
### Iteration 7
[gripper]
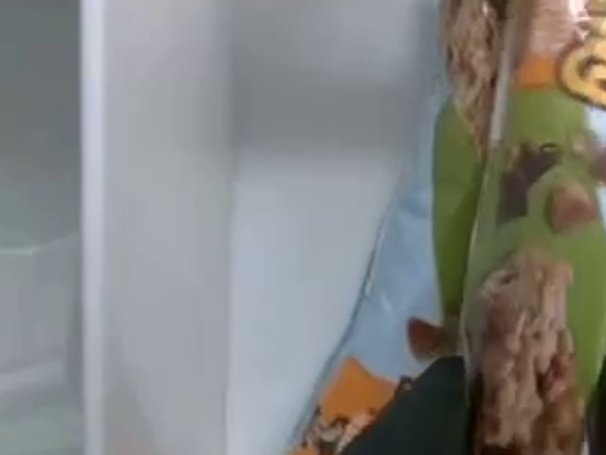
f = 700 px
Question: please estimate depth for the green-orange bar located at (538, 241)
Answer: 9.1 cm.


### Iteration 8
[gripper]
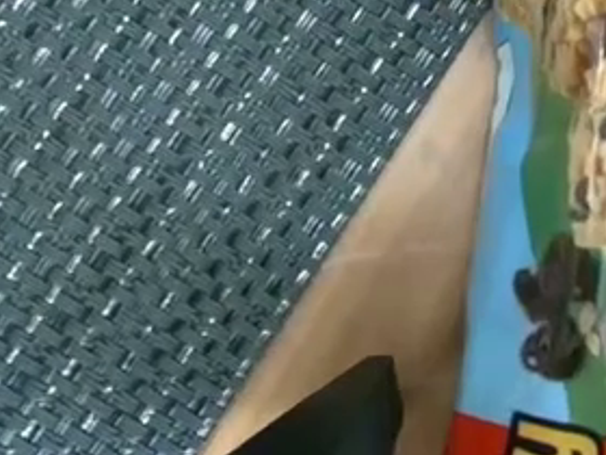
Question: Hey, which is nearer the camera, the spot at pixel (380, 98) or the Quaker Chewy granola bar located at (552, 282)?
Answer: The Quaker Chewy granola bar located at (552, 282).

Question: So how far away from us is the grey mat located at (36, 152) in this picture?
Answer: 11.5 cm.

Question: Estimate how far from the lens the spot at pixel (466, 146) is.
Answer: 10.8 cm.

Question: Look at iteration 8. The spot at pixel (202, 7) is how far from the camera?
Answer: 11.4 cm.

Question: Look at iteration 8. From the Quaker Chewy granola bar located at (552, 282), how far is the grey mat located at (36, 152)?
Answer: 7.8 cm.

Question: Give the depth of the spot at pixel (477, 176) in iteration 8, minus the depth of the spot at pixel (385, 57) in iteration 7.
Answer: -3.7 cm.

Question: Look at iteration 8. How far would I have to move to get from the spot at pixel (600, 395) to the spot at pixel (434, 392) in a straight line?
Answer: 2.8 cm.

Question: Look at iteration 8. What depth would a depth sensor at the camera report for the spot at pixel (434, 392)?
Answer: 10.7 cm.

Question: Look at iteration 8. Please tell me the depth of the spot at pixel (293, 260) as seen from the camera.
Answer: 11.0 cm.

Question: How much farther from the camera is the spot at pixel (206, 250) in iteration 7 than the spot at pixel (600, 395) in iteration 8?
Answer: 5.7 cm.

